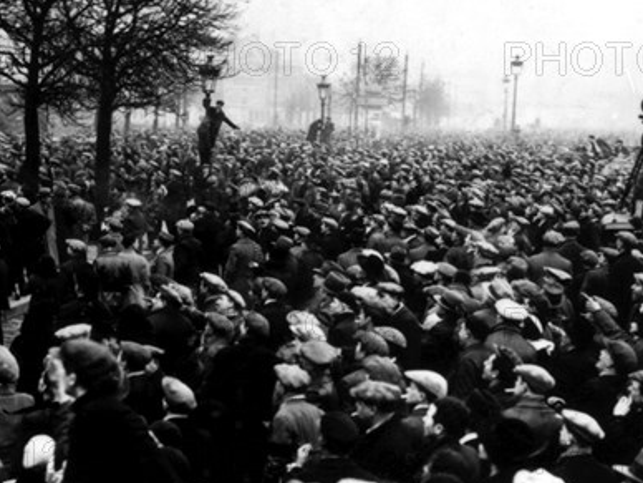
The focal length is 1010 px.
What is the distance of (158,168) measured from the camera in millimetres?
26154

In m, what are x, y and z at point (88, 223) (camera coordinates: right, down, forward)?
(-3.53, -0.28, 15.36)

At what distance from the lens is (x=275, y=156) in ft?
107

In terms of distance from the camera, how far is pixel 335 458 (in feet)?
16.1

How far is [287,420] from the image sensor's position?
6002mm

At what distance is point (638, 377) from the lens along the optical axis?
6.13 metres

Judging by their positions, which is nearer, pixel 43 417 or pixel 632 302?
pixel 43 417

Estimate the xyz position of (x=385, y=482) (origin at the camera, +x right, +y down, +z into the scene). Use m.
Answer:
(0.32, 1.20, 5.02)

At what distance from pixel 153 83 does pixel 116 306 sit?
1561 centimetres

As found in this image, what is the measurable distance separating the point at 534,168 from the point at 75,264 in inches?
816

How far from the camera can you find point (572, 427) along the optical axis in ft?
18.0

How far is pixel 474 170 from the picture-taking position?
26.9 meters

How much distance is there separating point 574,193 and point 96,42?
10469mm

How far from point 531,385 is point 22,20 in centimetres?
1758

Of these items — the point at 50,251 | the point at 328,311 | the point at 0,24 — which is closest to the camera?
the point at 328,311

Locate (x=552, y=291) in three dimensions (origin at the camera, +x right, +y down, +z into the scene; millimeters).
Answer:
(2138, 460, 9305)

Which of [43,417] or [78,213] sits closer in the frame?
[43,417]

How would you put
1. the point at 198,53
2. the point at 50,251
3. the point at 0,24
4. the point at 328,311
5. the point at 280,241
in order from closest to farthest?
1. the point at 328,311
2. the point at 280,241
3. the point at 50,251
4. the point at 0,24
5. the point at 198,53

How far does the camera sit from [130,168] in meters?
26.1

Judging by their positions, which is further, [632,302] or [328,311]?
[632,302]

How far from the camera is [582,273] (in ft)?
39.7

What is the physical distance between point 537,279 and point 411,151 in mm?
29762

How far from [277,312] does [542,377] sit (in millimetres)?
3110
